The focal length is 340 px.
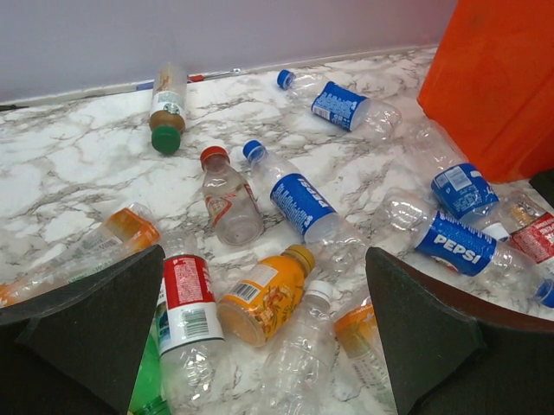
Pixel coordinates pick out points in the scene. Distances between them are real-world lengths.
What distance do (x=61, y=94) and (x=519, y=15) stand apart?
688 mm

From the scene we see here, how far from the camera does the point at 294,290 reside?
36.1 centimetres

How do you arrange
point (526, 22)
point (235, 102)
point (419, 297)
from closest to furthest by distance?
point (419, 297), point (526, 22), point (235, 102)

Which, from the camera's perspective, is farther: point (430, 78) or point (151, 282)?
point (430, 78)

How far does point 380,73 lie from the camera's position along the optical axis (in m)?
0.69

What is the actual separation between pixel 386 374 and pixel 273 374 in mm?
114

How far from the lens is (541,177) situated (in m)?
0.54

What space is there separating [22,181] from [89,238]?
0.16 m

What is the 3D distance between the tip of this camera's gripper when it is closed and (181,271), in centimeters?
21.7

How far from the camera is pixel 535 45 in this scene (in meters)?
0.41

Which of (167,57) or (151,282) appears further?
(167,57)

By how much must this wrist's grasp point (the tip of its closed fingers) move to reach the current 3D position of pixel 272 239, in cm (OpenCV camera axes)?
(-0.3, 1.8, 29.7)

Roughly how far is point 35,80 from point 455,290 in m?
0.68

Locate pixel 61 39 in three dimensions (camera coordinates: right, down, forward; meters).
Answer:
(-0.334, -0.264, 0.513)

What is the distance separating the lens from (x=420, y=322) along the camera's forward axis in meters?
0.09

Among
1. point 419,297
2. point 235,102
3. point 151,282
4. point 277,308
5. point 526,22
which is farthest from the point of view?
point 235,102

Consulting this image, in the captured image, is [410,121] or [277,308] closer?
[277,308]

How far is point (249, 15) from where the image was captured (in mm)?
587

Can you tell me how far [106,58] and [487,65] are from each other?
1.951 ft

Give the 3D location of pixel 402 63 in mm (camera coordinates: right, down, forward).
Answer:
(263, -318, 721)

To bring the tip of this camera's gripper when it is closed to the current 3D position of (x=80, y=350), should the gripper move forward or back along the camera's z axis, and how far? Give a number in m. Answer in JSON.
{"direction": "back", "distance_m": 0.062}

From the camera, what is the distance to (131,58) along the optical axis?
57.3 centimetres

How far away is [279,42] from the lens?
649mm

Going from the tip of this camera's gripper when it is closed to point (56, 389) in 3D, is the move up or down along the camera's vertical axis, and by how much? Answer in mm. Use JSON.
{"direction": "down", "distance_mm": 22}

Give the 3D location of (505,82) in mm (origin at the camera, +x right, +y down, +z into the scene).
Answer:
(311, -179, 463)

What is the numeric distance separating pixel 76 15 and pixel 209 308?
1.566 feet

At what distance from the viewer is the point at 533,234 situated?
426 millimetres
